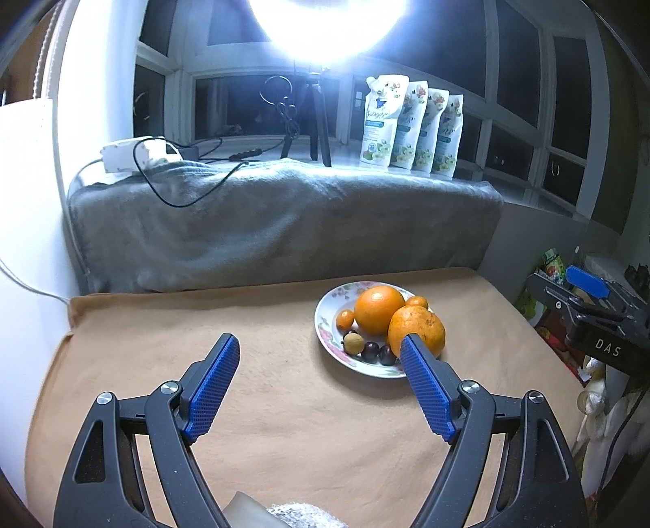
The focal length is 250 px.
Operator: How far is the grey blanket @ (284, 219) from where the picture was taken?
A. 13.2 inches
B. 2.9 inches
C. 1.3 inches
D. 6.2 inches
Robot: A
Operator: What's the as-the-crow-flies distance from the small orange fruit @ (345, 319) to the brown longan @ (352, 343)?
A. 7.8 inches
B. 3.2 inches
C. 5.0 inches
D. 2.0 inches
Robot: D
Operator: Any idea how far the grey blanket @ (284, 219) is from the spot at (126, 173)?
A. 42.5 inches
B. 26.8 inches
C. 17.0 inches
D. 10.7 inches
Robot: D
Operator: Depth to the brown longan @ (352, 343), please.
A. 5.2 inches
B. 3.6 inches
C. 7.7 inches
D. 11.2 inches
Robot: D
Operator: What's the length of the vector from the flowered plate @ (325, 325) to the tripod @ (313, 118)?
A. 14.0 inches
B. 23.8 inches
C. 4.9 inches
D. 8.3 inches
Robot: A
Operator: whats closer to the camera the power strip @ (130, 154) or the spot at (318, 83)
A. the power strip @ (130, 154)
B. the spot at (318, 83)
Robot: A
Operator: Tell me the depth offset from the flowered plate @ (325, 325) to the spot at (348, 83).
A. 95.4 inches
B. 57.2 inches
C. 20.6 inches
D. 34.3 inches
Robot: C
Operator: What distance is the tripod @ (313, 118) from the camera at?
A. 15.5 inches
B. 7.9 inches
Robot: A
